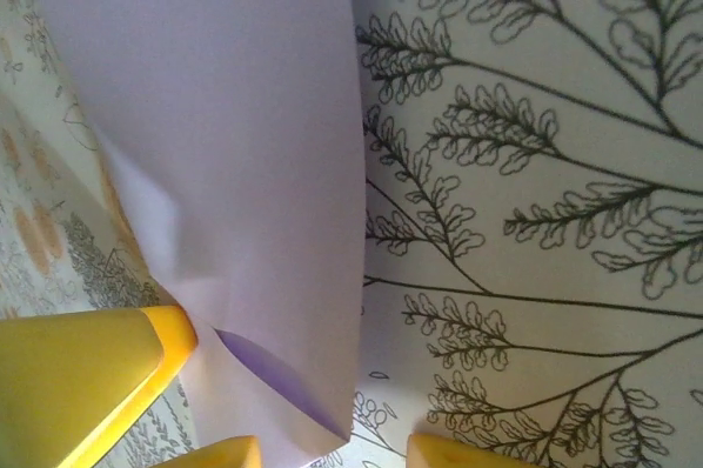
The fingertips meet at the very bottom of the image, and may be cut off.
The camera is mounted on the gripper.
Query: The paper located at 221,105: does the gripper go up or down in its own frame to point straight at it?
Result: The gripper should go up.
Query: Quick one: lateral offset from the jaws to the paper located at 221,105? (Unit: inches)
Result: 1 inch to the left.
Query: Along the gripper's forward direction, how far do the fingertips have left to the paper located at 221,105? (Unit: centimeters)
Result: 3 centimeters in the pointing direction.
